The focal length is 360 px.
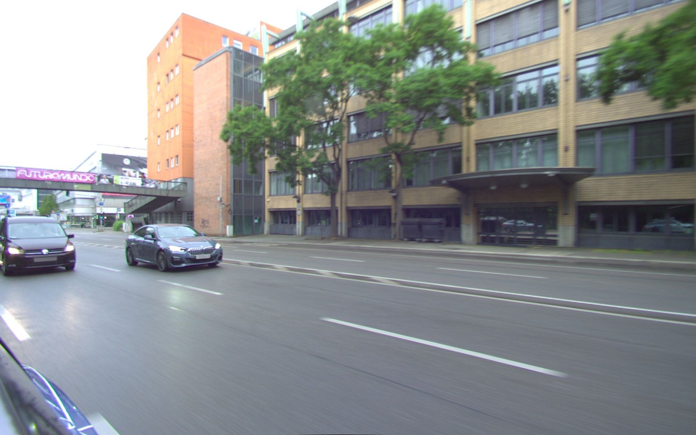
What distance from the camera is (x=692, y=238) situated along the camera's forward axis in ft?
58.1

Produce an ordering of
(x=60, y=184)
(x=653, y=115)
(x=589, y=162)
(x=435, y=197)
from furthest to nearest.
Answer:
(x=60, y=184), (x=435, y=197), (x=589, y=162), (x=653, y=115)

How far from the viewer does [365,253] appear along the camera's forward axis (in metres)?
17.3

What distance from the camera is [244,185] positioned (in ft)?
137

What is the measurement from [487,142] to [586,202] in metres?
6.98

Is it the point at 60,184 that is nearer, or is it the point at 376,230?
the point at 376,230

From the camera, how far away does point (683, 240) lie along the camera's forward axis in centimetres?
1792

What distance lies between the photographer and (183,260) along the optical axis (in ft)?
39.3

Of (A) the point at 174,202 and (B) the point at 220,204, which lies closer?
(B) the point at 220,204

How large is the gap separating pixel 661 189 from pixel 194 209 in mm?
41240

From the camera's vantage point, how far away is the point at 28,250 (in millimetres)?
11583

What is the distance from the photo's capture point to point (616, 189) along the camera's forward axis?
19.5 metres

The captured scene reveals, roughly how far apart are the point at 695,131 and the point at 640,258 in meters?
9.71

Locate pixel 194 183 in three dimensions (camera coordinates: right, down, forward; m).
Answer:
(-17.40, -3.76, 42.37)

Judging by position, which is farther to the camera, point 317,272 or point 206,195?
point 206,195

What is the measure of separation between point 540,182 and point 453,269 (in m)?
14.3

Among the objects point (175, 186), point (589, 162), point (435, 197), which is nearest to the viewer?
point (589, 162)

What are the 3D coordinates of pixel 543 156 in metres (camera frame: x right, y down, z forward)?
(12.51, -3.63, 22.47)

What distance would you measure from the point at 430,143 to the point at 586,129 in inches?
384

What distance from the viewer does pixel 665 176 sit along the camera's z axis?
18.2m

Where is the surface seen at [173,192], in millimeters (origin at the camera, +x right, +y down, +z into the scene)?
(-19812, -2728, 42434)

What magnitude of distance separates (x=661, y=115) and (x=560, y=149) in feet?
15.0

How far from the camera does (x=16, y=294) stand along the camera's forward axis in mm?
7868
